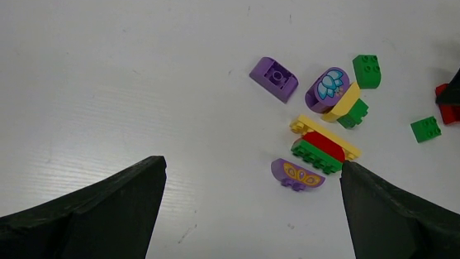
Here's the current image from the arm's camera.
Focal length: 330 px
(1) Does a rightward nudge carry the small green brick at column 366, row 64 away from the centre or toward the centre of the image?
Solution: away from the centre
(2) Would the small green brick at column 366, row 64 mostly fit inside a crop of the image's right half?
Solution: yes
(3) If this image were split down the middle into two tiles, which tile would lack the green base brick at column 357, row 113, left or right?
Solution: left
